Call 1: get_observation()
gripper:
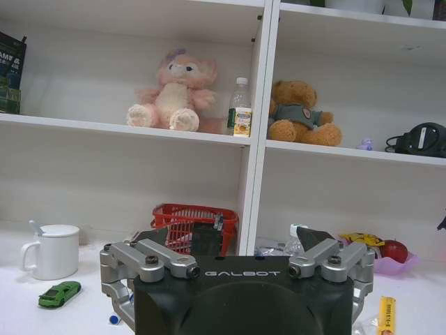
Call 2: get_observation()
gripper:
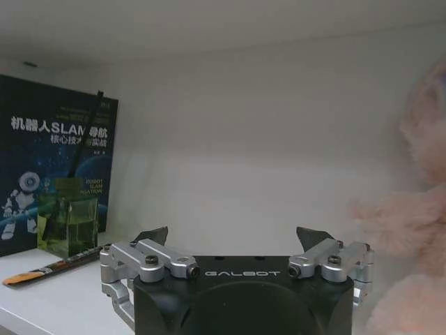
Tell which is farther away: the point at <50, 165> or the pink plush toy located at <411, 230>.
The point at <50, 165> is the more distant one.
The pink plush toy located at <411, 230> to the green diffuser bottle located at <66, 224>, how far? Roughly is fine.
About 411 mm apart.
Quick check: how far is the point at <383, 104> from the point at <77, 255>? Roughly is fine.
Somewhere around 449 mm.
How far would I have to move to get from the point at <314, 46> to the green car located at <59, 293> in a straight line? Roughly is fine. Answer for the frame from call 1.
929 mm or so.
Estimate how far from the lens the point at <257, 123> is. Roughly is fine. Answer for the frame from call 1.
Maybe 688 mm.
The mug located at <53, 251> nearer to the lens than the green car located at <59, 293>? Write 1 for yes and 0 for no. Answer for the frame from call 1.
0
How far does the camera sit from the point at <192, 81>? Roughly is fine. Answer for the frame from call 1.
It's 802 mm away.
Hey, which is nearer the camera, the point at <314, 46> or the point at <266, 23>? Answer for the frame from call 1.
It's the point at <266, 23>.
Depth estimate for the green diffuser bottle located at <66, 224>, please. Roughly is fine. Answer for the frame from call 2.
That's 383 mm.
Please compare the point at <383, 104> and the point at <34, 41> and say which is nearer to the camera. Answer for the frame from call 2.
That's the point at <383, 104>.
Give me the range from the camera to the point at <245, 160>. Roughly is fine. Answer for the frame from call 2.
Close to 402 mm.
